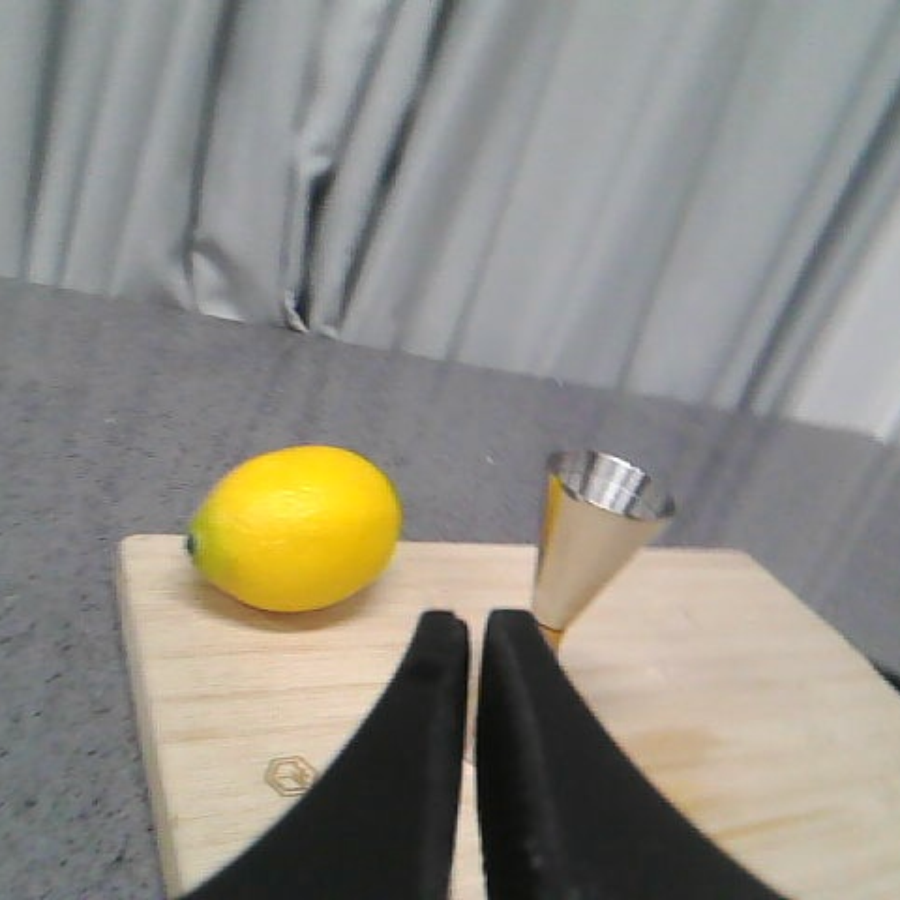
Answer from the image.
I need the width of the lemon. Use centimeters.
8.1

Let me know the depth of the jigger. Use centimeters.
29.6

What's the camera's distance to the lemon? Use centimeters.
34.8

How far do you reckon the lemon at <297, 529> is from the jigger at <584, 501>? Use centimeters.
11.6

